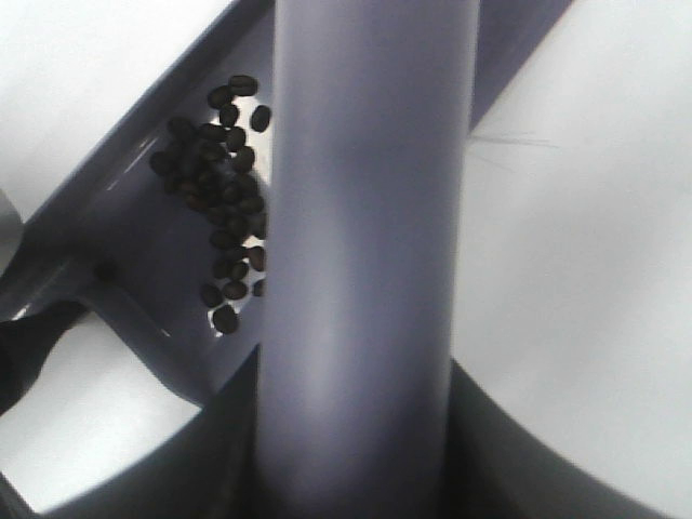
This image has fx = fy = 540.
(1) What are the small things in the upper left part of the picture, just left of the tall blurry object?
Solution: Dark brown beans, like coffee beans
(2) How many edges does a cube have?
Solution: 12 edges
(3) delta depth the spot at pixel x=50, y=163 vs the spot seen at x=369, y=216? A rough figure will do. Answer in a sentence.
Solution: The spot at pixel x=50, y=163 is 17 centimetres farther back.
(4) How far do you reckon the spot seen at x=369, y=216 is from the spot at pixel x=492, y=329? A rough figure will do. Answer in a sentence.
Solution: It comes to 16 centimetres.
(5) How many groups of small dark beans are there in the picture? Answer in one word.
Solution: One
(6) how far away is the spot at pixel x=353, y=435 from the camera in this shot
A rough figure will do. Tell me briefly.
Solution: Around 8 centimetres.
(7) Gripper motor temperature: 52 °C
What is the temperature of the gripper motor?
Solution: 52 °C
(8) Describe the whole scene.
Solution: A tall, blurry grey-purple object stands close to the camera and blocks the middle of the view. Behind it, a pile of dark beans sits on a grey-purple tray or scoop, which rests on a pale surface. Dark, blurry shapes show along the bottom and at the lower left.
